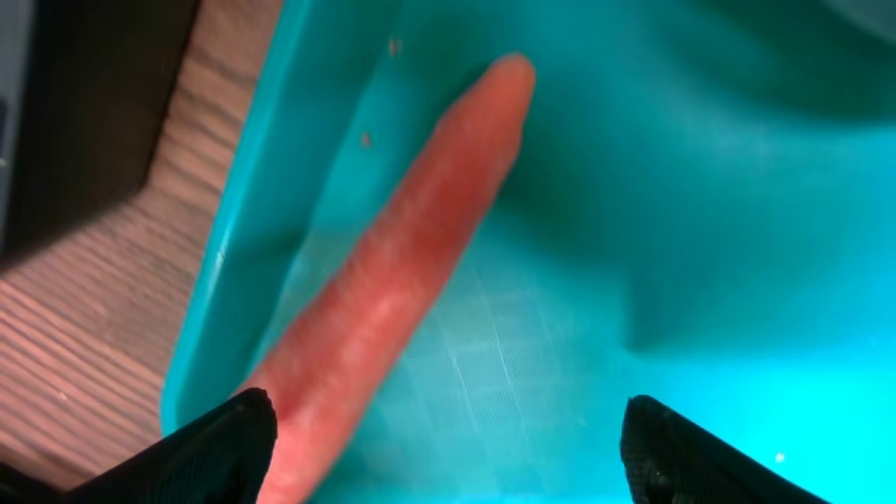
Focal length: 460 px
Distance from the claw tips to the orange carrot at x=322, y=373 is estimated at 0.04 m.
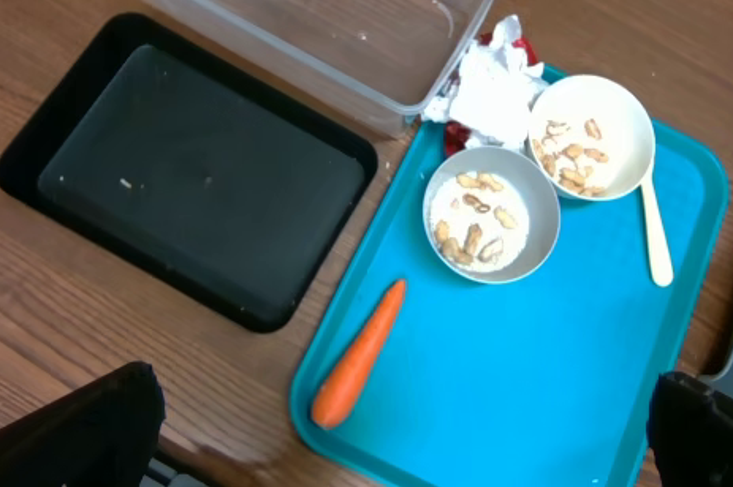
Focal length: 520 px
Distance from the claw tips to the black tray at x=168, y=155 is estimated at 0.44 m.
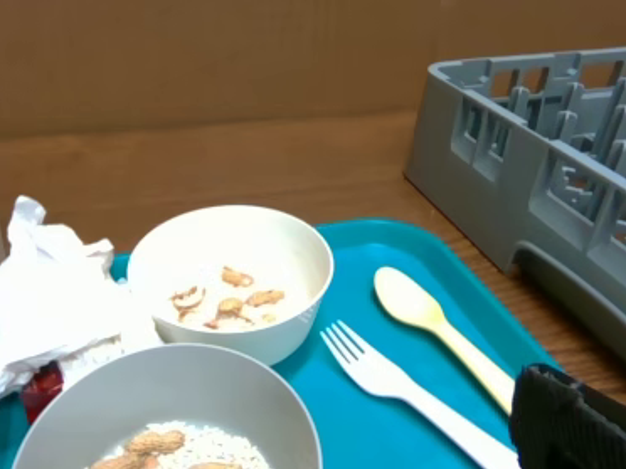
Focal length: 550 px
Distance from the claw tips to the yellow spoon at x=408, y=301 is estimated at 0.27 m.
